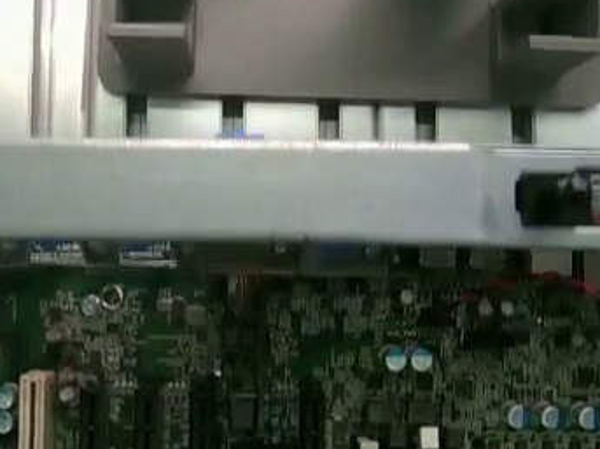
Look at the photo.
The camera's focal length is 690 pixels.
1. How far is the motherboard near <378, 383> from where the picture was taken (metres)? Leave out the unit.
0.262
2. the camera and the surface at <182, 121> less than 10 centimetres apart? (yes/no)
no
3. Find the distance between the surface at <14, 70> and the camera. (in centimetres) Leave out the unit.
27.6
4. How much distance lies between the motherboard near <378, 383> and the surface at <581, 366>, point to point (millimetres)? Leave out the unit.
77
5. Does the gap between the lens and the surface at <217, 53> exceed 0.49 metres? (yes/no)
no
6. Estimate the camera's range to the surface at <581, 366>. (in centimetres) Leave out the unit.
26.8
